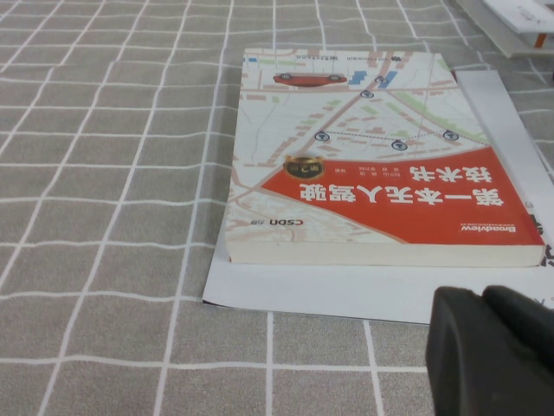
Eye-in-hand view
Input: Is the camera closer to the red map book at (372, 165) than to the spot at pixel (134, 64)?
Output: Yes
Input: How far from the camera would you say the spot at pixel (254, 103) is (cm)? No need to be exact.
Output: 40 cm
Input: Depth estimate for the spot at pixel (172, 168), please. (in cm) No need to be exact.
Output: 37 cm
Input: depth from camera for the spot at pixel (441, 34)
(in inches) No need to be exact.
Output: 20 in
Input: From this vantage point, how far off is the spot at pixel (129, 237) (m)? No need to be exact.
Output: 0.32 m
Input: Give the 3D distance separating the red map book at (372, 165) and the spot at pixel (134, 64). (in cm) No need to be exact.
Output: 27 cm
